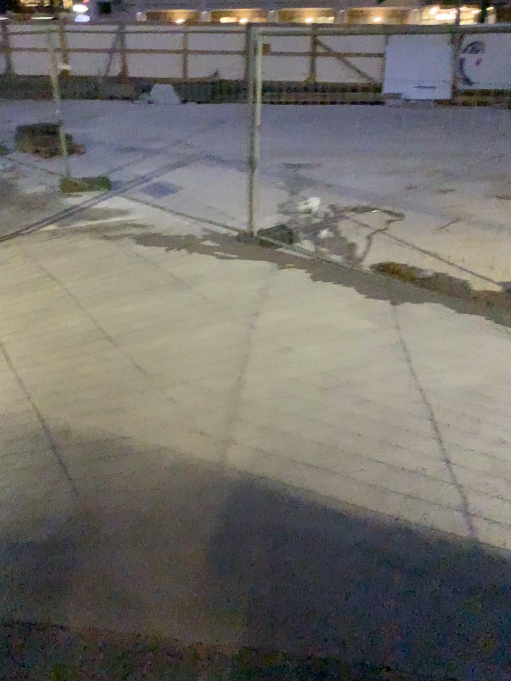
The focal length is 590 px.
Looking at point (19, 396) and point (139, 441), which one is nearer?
point (139, 441)

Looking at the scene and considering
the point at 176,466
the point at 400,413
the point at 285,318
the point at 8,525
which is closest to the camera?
the point at 8,525

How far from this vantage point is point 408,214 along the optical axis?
4507 millimetres

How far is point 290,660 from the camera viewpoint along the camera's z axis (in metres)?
1.57

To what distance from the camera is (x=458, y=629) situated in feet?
5.47

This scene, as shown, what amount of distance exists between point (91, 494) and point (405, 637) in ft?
3.92

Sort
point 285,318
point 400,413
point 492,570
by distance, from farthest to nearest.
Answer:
point 285,318 > point 400,413 > point 492,570

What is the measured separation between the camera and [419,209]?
4425 millimetres

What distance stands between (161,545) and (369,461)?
0.92 meters

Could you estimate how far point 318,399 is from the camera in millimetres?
2911

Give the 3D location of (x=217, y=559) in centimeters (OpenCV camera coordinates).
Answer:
(-12, 70, 191)

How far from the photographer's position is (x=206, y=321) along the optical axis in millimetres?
3901

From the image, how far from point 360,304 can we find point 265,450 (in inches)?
77.4

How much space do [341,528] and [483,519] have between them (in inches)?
19.8

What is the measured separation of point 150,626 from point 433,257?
3.52 metres

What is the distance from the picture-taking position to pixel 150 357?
338 cm

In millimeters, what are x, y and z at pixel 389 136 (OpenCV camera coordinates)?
(992, -1519, 4415)

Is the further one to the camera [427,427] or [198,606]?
[427,427]

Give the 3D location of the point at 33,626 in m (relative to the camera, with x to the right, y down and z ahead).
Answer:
(-0.62, 0.80, 1.65)

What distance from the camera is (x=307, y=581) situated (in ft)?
5.98

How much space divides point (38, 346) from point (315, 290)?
79.5 inches

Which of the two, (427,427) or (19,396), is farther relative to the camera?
(19,396)

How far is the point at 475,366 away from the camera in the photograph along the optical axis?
3.25 m
